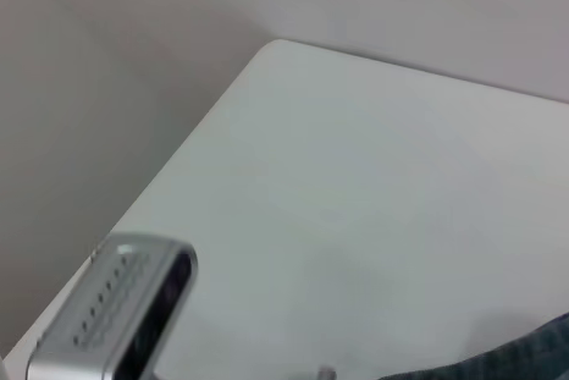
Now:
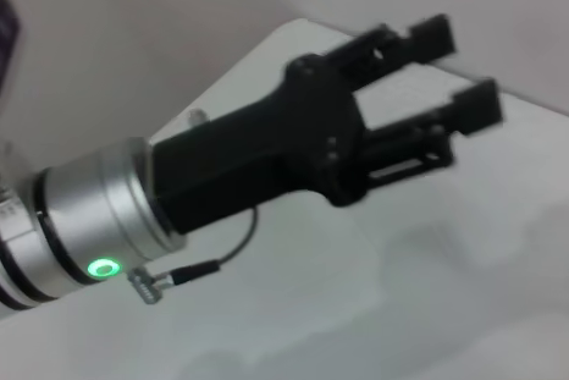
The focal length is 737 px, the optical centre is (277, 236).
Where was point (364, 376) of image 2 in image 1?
[372, 336]
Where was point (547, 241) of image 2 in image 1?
[504, 200]
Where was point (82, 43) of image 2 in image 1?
[87, 91]
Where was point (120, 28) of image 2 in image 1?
[119, 71]
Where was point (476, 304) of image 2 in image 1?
[454, 262]
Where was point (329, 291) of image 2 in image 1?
[334, 272]
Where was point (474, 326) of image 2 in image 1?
[454, 280]
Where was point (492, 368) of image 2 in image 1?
[472, 311]
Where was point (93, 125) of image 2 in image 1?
[109, 162]
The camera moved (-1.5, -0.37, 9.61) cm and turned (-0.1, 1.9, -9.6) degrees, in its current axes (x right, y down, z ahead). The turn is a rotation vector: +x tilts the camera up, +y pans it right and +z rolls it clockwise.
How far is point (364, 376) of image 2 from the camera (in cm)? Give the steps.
Match in image 1: (372, 336)
Lens distortion: small
Without the rotation = (372, 336) rotated by (0.1, -1.9, 9.6) degrees = (330, 347)
Disparity in x = 330 - 364 = -34 px
Pixels from centre = 330 - 277 = 53 px
Depth = (focal length * move right - pixels from centre * move ahead) / disparity = (737 * (-1.5) - 53 * 9.61) / (-34) = (-1105.5 - 509.33) / (-34) = -1614.83 / (-34) = 47.5 cm
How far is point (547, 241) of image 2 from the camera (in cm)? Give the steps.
Match in image 1: (504, 200)
Lens distortion: small
Without the rotation = (504, 200) rotated by (0.1, -1.9, 9.6) degrees = (481, 235)
Disparity in x = 481 - 547 = -66 px
Pixels from centre = 481 - 277 = 204 px
Depth = (focal length * move right - pixels from centre * move ahead) / disparity = (737 * (-1.5) - 204 * 9.61) / (-66) = (-1105.5 - 1960.44) / (-66) = -3065.94 / (-66) = 46.5 cm
